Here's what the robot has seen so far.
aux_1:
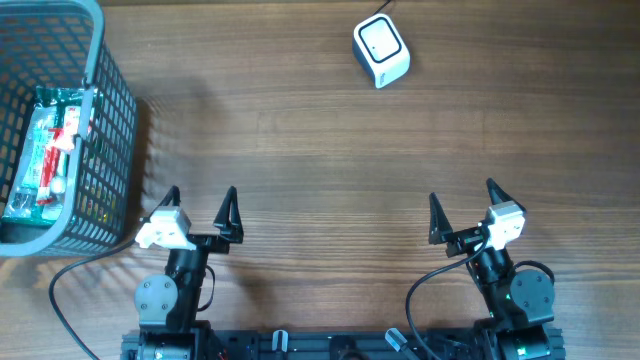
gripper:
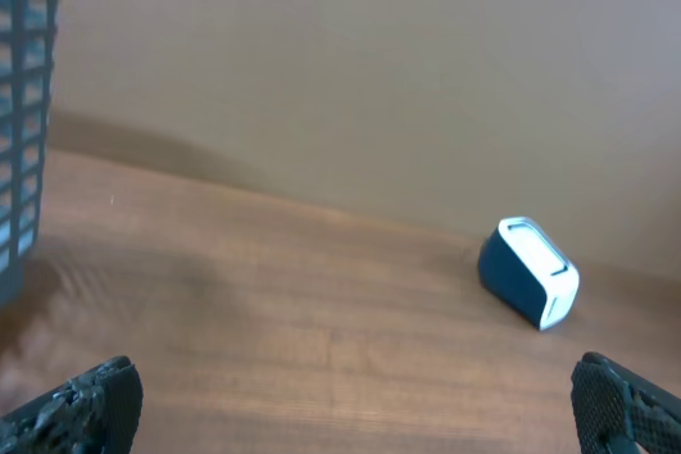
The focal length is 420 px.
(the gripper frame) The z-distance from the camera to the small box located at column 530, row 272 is 49 cm.
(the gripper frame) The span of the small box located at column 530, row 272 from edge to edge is 13 cm.
